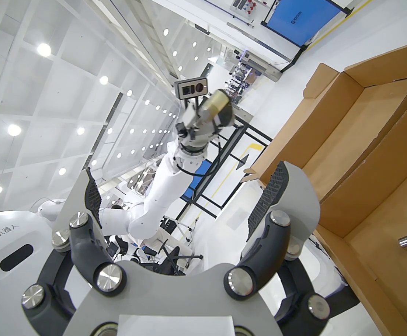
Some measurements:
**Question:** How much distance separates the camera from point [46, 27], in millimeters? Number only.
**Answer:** 2058

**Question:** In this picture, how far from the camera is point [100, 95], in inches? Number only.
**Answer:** 140.3

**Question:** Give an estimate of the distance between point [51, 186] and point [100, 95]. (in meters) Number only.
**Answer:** 2.408

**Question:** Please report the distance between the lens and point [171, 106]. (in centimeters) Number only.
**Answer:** 555.9

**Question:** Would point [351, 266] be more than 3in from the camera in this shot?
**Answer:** yes

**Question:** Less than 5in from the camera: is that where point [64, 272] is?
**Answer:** yes

